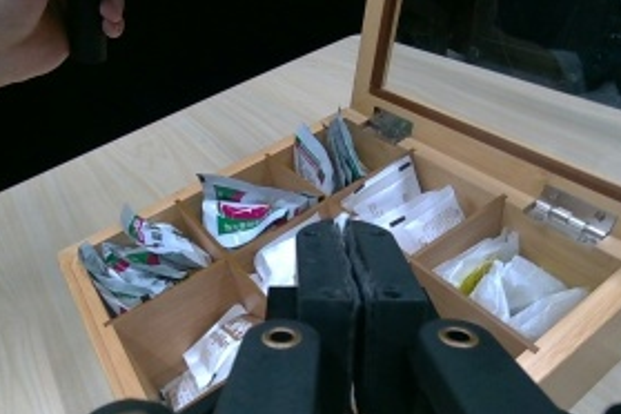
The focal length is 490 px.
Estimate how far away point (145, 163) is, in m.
0.51
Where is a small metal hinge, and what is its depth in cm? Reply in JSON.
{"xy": [559, 210], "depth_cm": 25.0}
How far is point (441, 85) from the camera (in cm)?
30.8
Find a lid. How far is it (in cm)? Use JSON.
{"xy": [519, 123], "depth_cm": 27.2}
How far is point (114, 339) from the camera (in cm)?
23.3
